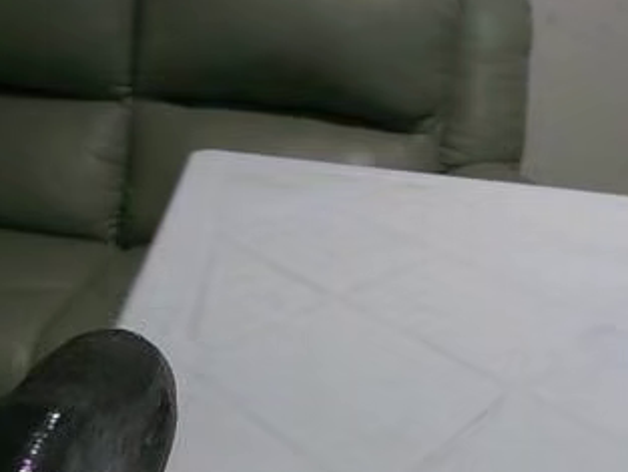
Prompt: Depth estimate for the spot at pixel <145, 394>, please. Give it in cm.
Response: approx. 8.9 centimeters

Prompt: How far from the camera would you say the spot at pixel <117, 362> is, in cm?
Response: approx. 9.0 centimeters

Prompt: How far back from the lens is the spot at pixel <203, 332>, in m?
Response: approx. 0.351 meters

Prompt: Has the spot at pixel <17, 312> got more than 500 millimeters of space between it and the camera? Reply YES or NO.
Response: YES

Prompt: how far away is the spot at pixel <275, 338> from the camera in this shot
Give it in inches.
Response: approx. 13.9 inches

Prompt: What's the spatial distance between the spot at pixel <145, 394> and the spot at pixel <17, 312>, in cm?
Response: approx. 89.4 centimeters

